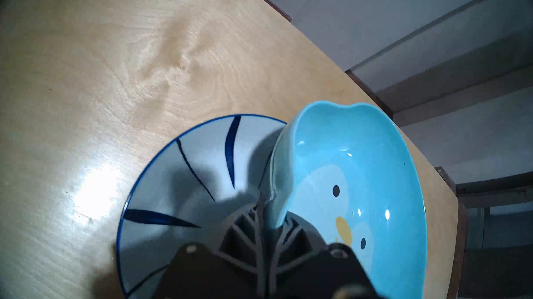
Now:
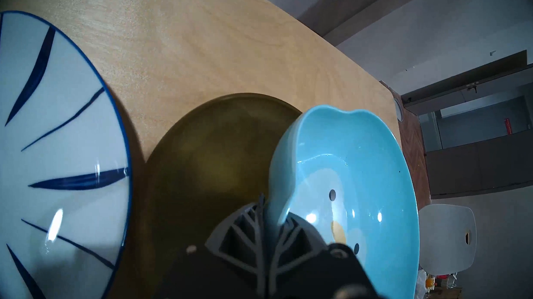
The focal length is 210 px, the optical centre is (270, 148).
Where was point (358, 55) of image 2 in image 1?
[423, 139]
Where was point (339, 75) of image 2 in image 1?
[424, 185]
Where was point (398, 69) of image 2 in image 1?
[459, 160]
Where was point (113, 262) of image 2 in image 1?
on the gripper
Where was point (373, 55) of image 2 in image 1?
[437, 143]
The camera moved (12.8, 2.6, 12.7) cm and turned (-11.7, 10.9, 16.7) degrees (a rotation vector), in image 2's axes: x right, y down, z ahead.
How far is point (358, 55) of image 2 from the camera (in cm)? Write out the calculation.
In image 1: (423, 139)
Lens distortion: too large to triangulate
Depth by eye ≈ 185.9 cm
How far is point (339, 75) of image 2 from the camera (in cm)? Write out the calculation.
In image 1: (424, 185)
Lens distortion: too large to triangulate
Depth by eye ≈ 34.2 cm
